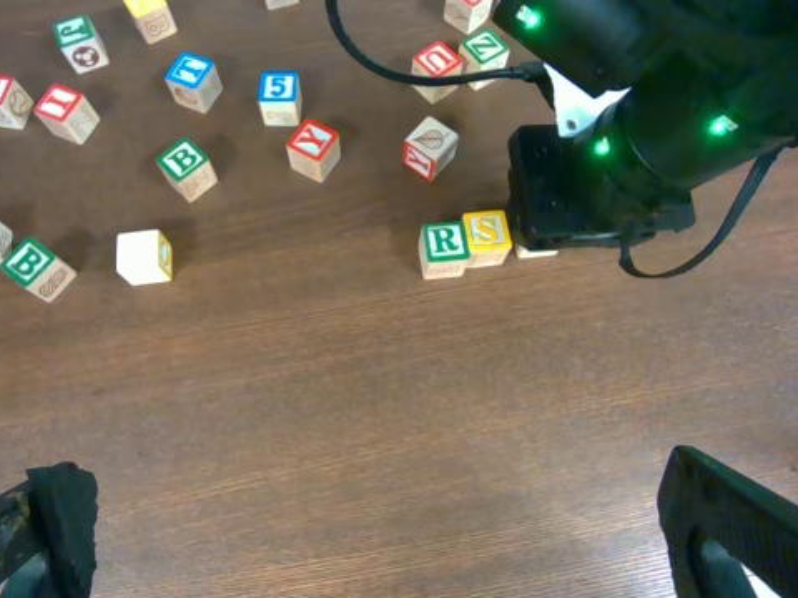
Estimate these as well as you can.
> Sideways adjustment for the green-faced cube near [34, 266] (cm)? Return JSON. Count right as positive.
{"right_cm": -23.0}
